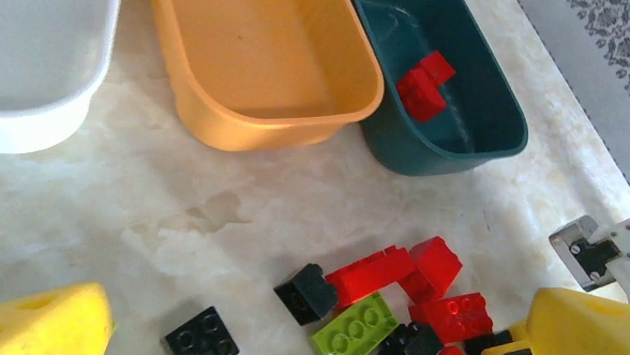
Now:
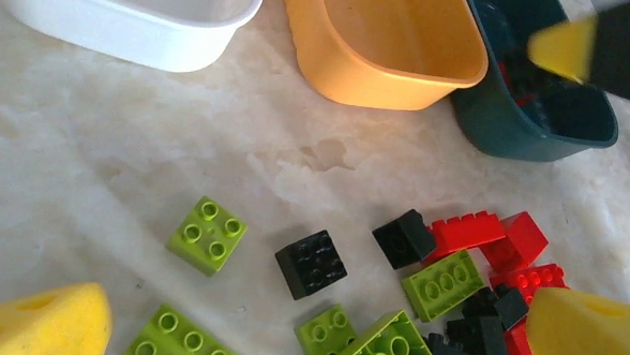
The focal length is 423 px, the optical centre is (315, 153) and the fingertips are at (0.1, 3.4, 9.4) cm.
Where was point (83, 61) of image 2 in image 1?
out of view
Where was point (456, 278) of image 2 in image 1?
[367, 323]
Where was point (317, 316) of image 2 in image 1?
out of view
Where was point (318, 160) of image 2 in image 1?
[208, 220]
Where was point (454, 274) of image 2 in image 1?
[365, 318]
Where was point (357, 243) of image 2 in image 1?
[257, 306]
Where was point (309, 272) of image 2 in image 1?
out of view
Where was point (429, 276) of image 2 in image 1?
[338, 326]
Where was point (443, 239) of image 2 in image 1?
[344, 290]
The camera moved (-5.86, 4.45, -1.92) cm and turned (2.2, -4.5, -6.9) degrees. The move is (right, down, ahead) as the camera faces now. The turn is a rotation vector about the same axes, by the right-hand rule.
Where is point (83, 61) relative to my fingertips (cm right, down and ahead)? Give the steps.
In image 1: out of view, so can't triangulate
Depth by eye ≈ 26.4 cm
Right of the camera ≈ -14.7 cm
Down from the camera ≈ -5.8 cm
Offset = (right, down, depth) − fingertips = (-14.7, -5.8, 26.4) − (0.1, 3.4, 9.4) = (-14.8, -9.2, 17.0) cm
Is that point where the fingertips would close? no
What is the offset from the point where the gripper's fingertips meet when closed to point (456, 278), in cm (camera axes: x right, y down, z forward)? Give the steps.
In image 1: (367, 323)
Lens distortion: small
Without the rotation = (367, 323) rotated by (-2.2, 4.5, 6.9) degrees = (380, 351)
Shift in x = 380 − 456 = -76 px
Pixels from centre = 380 − 315 = 65 px
Depth = (focal length × move right − pixels from centre × move ahead) / shift = (423 × (-5.86) − 65 × (-1.92)) / (-76) = (-2478.78 − (-124.8)) / (-76) = -2353.98 / (-76) = 31.0 cm
Right of the camera = (x − centre x) × depth / focal length = (456 − 315) × 31.0 / 423 = 10.3 cm
Down from the camera = (y − centre y) × depth / focal length = (278 − 153) × 31.0 / 423 = 9.2 cm
Offset = (right, down, depth) − fingertips = (10.3, 9.2, 31.0) − (0.1, 3.4, 9.4) = (10.2, 5.8, 21.6) cm
Is that point where the fingertips would close? no
